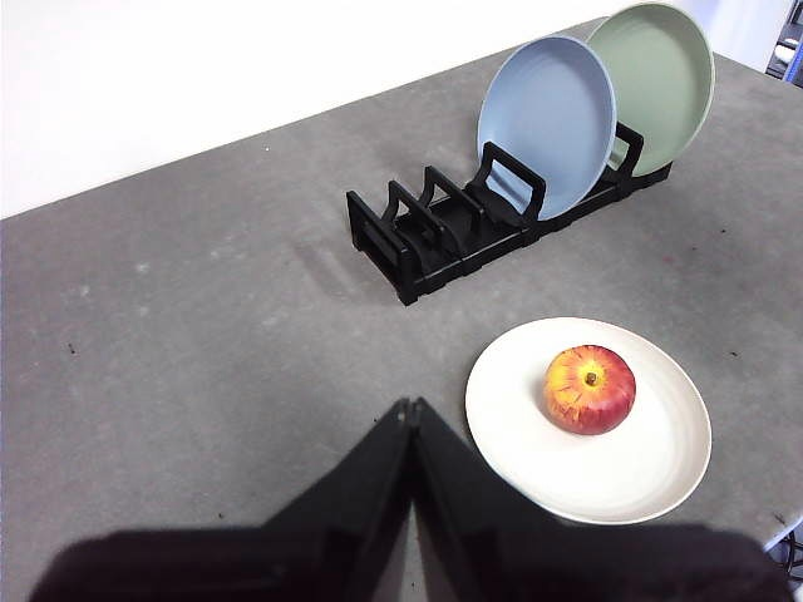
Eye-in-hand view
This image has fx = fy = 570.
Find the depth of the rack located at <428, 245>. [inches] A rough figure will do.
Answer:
~25 inches
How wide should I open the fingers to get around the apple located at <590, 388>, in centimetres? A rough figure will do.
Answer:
~7 centimetres
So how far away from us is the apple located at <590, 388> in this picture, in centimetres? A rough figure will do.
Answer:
~47 centimetres
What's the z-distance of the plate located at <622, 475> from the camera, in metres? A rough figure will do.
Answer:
~0.46 metres
